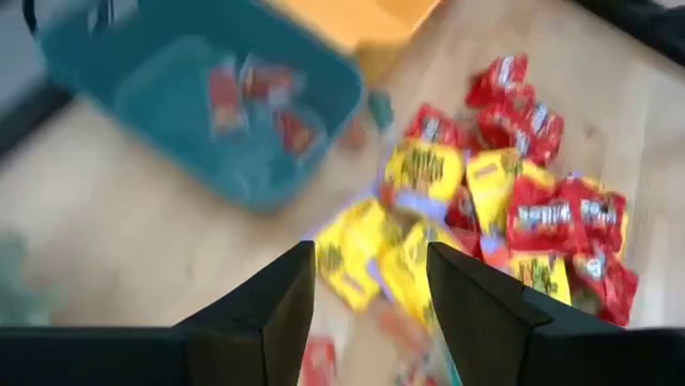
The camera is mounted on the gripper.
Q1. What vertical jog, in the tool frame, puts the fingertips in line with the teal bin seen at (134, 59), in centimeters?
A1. The up/down move of the end effector in its own frame that lines it up with the teal bin seen at (134, 59) is 6.6 cm up.

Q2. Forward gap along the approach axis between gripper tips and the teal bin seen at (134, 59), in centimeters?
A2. About 22.7 cm, forward only.

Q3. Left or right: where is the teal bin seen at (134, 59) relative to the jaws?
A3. Should be left.

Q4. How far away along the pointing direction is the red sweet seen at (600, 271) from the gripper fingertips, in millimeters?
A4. 164 mm forward.

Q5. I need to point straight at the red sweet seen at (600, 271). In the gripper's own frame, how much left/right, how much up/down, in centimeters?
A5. The gripper should go 21.2 cm right and 10.8 cm down.

